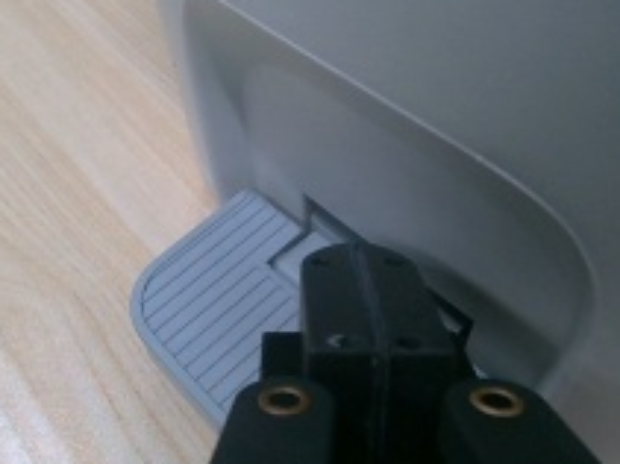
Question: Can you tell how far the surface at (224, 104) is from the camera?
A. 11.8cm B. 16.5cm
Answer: A.

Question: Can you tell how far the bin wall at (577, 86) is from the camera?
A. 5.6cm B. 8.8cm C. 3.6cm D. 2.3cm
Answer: A.

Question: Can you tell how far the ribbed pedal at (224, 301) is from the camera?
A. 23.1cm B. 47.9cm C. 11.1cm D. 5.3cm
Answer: C.

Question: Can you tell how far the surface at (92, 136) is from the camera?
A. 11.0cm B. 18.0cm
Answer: B.

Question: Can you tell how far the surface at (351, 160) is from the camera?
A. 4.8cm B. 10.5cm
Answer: B.

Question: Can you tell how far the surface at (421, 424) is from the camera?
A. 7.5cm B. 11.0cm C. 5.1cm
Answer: A.

